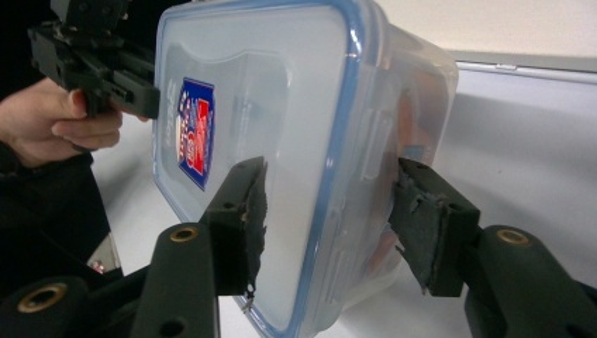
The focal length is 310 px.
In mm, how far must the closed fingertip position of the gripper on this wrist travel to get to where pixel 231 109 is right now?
53

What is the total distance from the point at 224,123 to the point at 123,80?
0.126 m

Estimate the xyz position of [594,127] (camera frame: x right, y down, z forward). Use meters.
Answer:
(0.128, -0.018, 0.131)

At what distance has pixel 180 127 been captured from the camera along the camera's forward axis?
0.193 meters

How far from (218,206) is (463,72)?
0.579 feet

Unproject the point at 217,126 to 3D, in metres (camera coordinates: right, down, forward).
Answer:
(-0.040, -0.021, 0.152)

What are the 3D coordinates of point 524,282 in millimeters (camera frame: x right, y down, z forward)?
(40, 20, 54)

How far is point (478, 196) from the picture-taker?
0.475 ft

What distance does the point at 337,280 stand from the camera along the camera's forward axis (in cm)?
9.1

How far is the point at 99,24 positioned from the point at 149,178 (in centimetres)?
16.3

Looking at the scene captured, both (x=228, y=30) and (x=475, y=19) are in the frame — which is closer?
(x=228, y=30)

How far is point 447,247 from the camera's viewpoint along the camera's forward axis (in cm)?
7.1

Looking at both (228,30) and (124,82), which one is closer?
(228,30)

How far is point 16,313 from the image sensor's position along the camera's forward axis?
0.049 meters

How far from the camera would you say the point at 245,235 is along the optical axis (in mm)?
70

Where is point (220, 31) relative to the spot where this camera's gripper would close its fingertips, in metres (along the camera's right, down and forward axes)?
(-0.043, -0.067, 0.023)

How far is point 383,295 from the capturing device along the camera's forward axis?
0.147m

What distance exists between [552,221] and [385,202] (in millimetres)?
82

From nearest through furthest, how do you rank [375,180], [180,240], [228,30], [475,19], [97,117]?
[180,240] < [375,180] < [228,30] < [475,19] < [97,117]

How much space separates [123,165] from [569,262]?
1.502ft

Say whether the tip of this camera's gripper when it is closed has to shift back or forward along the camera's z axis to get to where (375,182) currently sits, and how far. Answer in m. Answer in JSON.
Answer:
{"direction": "back", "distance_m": 0.025}

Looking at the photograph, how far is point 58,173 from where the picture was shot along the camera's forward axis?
322mm

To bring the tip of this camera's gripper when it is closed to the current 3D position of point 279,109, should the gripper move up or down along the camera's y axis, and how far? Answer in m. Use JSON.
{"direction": "up", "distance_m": 0.025}

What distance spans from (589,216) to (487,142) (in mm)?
51

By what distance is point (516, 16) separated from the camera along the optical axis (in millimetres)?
164

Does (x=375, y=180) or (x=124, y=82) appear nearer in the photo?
(x=375, y=180)

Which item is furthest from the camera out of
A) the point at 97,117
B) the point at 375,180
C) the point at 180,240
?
the point at 97,117
